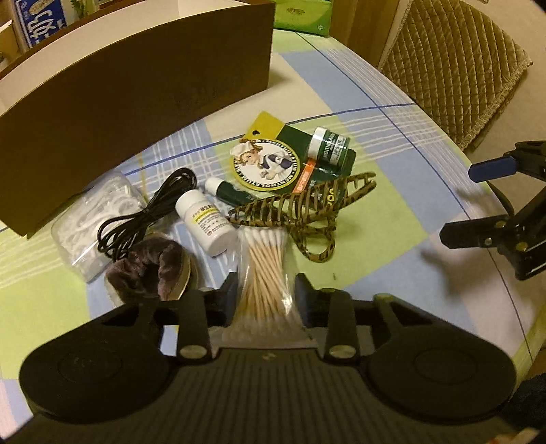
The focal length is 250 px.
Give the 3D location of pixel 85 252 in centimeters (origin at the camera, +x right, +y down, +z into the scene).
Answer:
(-13.8, 2.7, 15.5)

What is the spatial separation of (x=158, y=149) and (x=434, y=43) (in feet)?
2.578

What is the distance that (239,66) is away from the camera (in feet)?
0.762

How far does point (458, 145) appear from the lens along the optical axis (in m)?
0.563

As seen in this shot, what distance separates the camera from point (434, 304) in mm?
168

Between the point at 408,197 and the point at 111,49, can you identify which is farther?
the point at 408,197

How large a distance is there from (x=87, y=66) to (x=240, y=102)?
17.9 cm

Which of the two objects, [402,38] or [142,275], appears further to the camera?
[402,38]

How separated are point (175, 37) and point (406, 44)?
0.780 m

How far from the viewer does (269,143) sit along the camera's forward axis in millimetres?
242

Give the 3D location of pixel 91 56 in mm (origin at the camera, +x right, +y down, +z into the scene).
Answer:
(-128, -116, 122)

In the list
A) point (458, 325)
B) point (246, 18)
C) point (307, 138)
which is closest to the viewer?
point (458, 325)

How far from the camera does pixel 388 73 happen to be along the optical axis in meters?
0.705

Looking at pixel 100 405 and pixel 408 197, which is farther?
pixel 408 197

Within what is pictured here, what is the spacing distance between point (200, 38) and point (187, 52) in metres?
0.018

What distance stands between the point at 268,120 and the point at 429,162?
192 mm

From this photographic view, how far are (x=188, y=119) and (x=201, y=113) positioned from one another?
0.016 meters

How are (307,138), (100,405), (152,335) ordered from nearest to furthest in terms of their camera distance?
(100,405) < (152,335) < (307,138)

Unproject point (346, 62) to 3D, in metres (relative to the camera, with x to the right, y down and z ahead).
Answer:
(0.129, -0.255, 0.349)

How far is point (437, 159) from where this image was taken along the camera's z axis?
0.834 ft

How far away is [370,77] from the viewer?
33.2 cm

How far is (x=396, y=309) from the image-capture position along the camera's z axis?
82 mm

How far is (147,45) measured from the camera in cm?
14.9
